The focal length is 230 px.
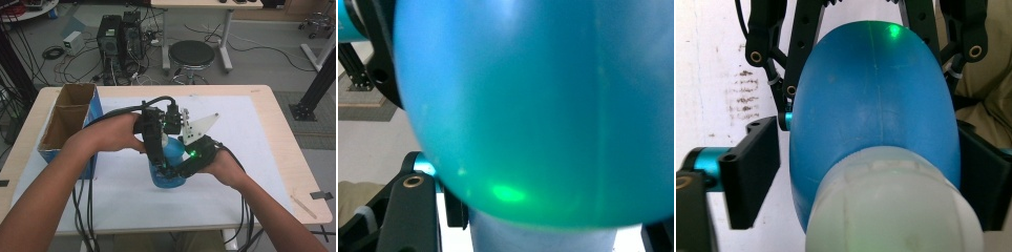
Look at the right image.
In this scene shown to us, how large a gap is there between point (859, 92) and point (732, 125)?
10.87 inches

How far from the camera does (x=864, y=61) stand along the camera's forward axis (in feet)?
0.226

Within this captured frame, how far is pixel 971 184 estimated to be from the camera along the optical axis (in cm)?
8.1

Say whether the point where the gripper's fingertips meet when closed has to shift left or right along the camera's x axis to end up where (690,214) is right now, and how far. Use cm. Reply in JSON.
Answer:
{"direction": "left", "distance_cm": 4.2}

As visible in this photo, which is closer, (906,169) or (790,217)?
(906,169)

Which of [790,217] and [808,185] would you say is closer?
[808,185]

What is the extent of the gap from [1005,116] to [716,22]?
1.553ft

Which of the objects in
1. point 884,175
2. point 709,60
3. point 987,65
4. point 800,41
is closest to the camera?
point 884,175

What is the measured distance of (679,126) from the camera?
29.7 centimetres

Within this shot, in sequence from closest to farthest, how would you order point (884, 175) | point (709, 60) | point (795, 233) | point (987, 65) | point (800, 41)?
1. point (884, 175)
2. point (800, 41)
3. point (709, 60)
4. point (795, 233)
5. point (987, 65)

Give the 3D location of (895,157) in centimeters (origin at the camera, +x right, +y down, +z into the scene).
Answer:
(1.4, 0.8, 6.1)

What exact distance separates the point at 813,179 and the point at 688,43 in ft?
1.038

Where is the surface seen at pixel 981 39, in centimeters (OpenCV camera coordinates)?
(6.5, -4.1, 10.9)

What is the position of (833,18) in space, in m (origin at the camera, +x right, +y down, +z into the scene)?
(-0.013, -0.135, 0.284)

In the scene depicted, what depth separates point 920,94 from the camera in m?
0.068

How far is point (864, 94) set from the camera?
0.218 feet

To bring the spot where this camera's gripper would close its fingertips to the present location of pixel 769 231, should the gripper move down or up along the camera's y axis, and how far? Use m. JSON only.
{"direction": "down", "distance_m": 0.139}

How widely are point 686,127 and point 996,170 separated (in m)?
0.342

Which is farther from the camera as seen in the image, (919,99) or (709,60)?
(709,60)

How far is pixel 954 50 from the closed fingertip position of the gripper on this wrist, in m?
0.068

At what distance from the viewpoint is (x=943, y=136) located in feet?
0.228

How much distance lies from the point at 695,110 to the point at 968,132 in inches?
12.63

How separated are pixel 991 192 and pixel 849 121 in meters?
0.050

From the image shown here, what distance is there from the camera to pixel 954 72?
127 millimetres

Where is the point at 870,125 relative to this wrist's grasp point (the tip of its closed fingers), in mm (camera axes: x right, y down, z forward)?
(2, -8, -49)

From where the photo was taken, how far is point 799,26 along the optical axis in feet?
0.365

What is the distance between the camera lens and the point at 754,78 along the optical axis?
290 millimetres
